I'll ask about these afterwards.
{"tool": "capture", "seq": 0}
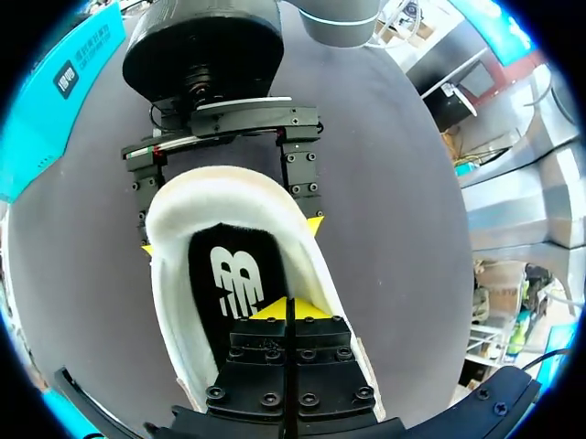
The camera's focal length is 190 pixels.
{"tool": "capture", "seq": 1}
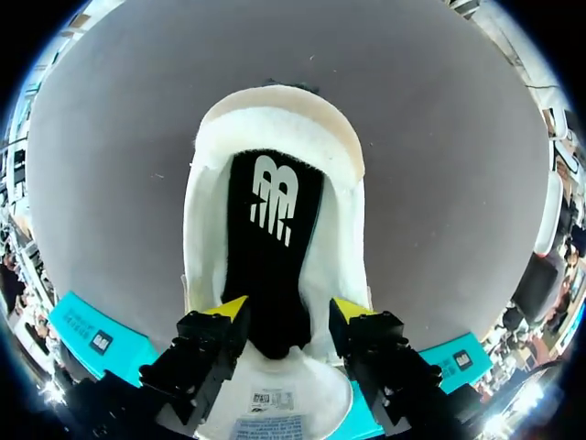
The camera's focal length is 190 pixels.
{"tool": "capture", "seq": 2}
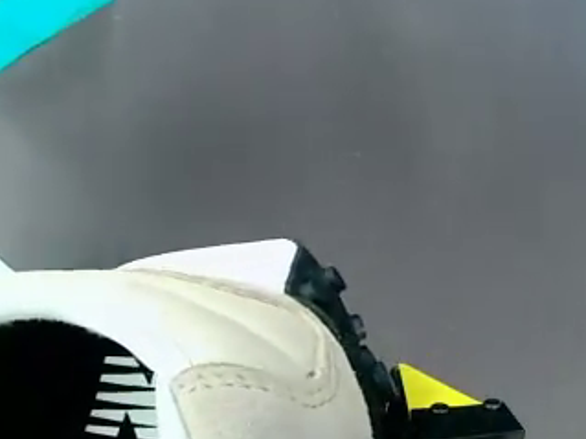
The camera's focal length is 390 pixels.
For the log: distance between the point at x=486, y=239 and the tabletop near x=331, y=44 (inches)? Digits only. 10.7
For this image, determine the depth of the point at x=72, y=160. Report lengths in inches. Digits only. 17.6
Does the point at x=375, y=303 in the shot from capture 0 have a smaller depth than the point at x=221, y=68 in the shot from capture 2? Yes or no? Yes.
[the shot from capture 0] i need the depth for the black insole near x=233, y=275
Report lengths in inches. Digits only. 4.4
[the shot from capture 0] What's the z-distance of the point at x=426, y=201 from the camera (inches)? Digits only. 8.7
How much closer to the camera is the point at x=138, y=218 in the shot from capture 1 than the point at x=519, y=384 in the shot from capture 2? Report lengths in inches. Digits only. 8.1
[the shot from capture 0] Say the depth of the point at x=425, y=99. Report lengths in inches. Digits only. 47.0
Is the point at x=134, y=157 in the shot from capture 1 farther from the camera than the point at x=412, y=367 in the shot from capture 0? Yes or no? No.
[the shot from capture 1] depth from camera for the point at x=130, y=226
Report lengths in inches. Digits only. 6.8
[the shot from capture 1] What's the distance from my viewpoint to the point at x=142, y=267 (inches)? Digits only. 7.6
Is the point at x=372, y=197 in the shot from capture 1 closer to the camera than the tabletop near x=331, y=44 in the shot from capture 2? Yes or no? Yes.
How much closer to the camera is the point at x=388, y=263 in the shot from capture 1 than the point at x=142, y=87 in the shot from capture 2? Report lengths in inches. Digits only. 9.4
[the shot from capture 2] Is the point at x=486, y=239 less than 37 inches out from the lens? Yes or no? Yes.
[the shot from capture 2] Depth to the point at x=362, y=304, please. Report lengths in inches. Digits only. 15.7
